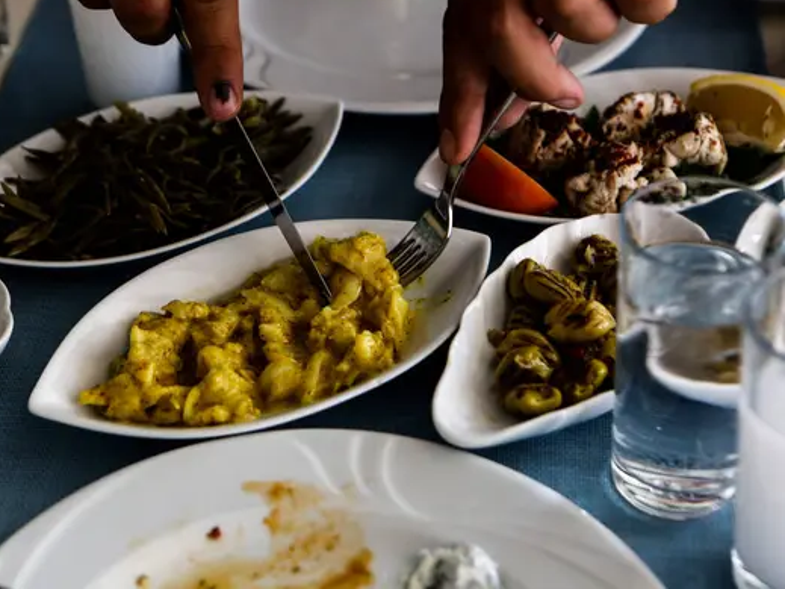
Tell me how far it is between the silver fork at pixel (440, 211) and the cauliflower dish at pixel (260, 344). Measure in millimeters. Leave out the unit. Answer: 114
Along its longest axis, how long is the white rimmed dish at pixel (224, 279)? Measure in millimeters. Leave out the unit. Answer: 222
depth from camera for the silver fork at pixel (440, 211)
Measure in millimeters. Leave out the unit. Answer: 828
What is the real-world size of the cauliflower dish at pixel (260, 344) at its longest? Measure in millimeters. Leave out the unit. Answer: 158
